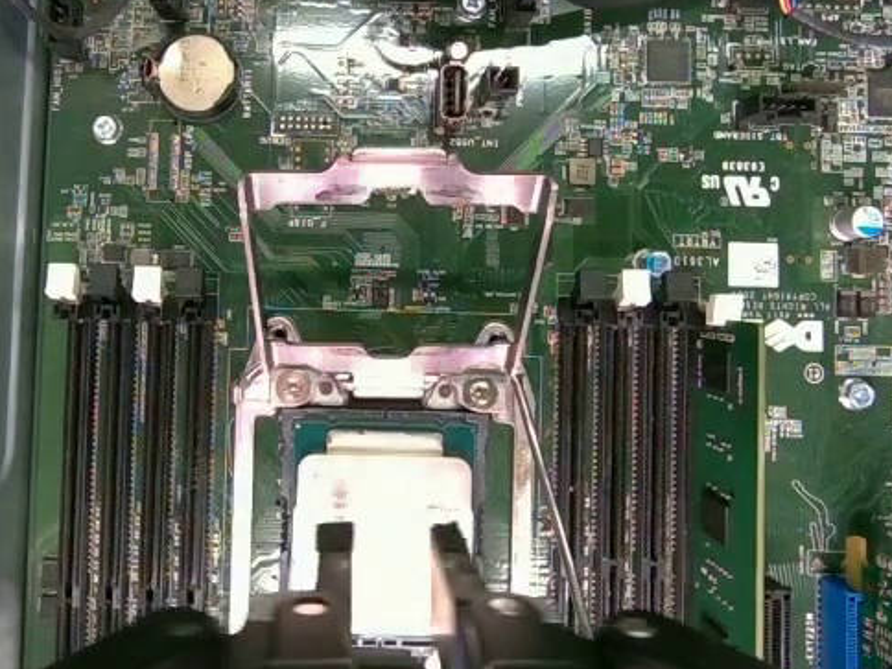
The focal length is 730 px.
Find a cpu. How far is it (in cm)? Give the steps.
Pixel: (399, 474)
Edge pixels: (378, 637), (385, 432)
Size in pixels = √((385 - 378)² + (637 - 432)²) = 205 px
Physical size ≈ 5.0 cm
Distance = focal length · physical size / size in pixels = 730 · 5.0 / 205 = 17.8 cm
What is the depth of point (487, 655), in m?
0.099
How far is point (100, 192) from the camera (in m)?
0.190
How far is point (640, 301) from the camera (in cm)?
17.0
